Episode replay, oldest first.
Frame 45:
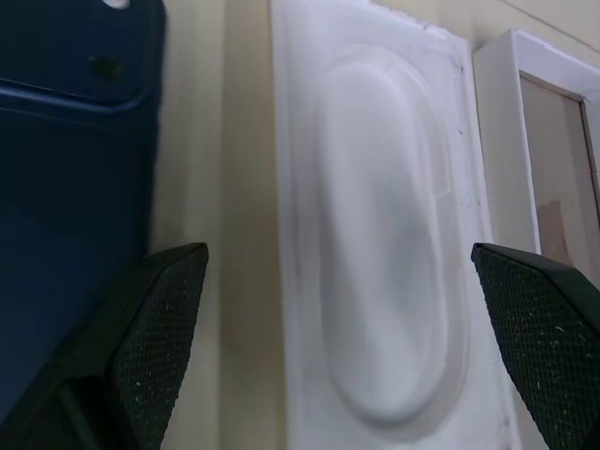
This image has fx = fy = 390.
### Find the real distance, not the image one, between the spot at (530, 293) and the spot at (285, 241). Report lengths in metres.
0.066 m.

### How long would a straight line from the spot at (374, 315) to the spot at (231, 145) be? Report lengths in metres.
0.069 m.

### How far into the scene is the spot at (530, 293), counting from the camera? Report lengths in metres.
0.076 m.

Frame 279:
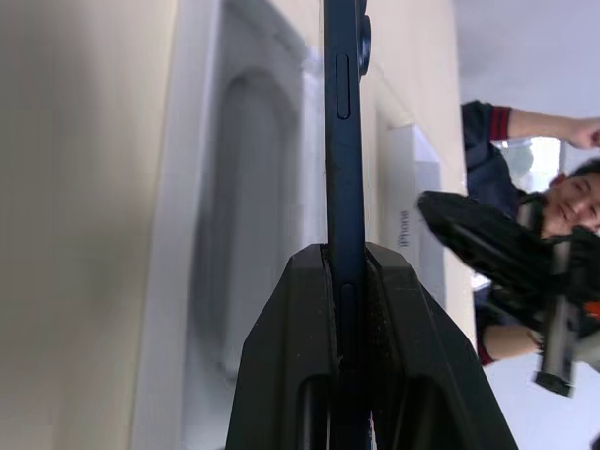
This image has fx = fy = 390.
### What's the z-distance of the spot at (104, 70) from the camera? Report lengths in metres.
0.126 m.

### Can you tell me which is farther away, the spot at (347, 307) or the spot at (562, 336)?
The spot at (562, 336).

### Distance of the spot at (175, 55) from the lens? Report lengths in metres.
0.149 m.

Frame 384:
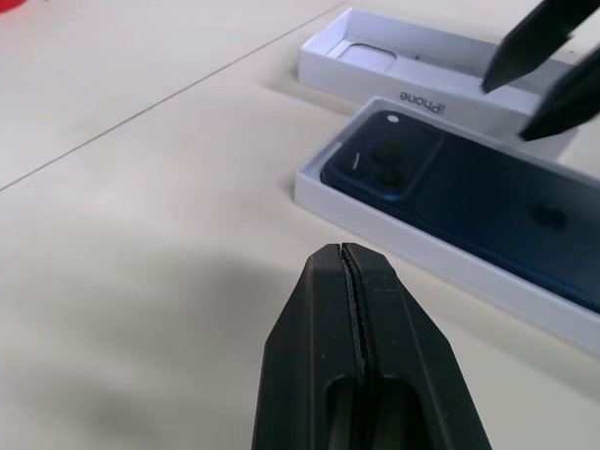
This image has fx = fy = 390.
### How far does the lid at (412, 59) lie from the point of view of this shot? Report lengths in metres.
0.314 m.

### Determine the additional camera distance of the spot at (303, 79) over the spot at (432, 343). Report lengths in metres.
0.223 m.

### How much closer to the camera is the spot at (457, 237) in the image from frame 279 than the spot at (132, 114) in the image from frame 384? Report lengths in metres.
0.060 m.

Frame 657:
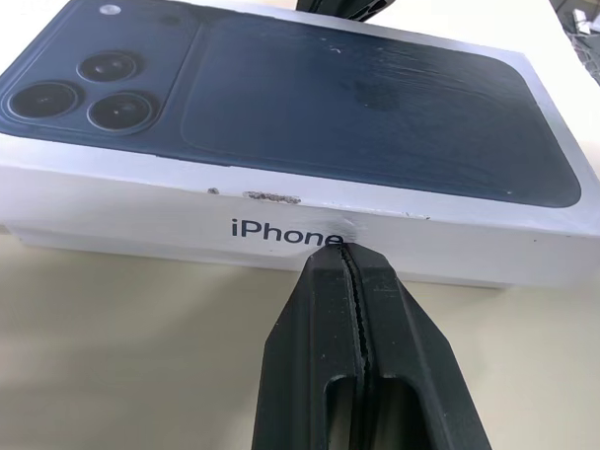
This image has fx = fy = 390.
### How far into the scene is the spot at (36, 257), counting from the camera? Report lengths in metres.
0.125 m.

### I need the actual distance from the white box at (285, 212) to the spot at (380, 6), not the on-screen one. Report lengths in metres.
0.132 m.

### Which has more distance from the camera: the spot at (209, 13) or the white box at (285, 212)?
The spot at (209, 13).

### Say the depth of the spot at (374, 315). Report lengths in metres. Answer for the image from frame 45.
0.123 m.

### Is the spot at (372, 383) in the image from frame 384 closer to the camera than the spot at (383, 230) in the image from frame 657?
Yes.

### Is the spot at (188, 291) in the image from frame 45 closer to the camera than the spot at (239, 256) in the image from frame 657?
Yes.

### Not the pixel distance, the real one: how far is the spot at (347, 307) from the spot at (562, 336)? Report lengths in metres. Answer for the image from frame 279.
0.146 m.

